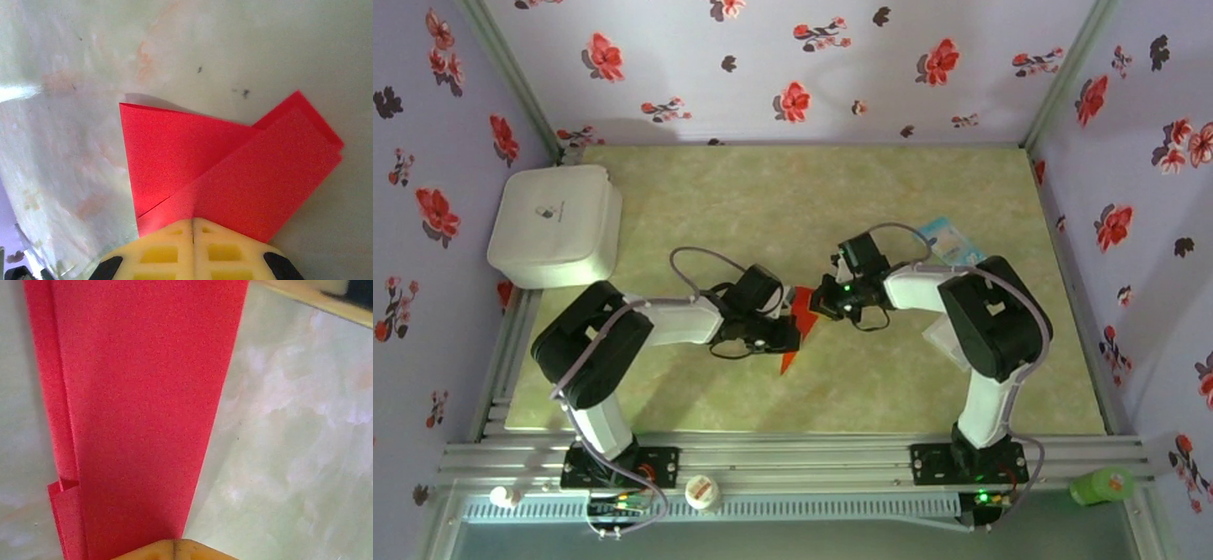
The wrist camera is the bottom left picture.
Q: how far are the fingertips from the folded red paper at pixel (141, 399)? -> around 4.2 cm
